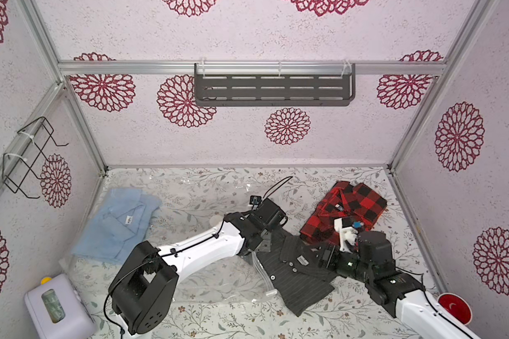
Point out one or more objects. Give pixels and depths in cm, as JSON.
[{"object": "red black plaid shirt", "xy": [360, 199], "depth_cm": 108.9}, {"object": "lilac toy toaster", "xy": [61, 320], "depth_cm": 75.6}]
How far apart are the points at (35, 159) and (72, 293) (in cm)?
36.4
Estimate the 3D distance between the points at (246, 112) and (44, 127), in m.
0.625
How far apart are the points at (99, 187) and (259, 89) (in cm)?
74.2
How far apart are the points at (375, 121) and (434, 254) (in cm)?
50.4
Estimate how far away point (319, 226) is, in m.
1.041
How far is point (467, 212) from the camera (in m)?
0.899
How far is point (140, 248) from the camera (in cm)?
50.9
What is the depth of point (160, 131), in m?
1.151
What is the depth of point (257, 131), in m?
1.160
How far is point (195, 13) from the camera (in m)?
0.844
